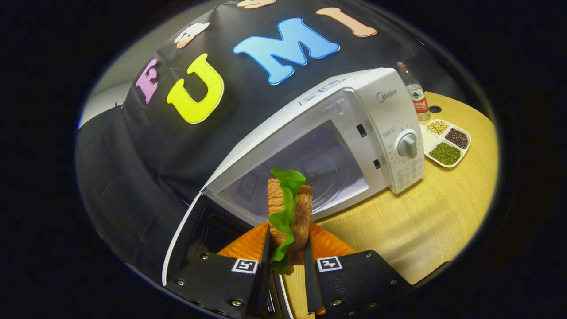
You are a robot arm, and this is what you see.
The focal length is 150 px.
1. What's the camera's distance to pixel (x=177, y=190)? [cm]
Approx. 68.2 cm
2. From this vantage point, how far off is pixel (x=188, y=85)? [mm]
Approx. 410 mm
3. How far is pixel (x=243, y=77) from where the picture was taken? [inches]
Approx. 15.7 in
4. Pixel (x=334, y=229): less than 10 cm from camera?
Nope
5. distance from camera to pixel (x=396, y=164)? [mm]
Approx. 166 mm
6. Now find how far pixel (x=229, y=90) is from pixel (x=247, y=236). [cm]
Approx. 51.6 cm
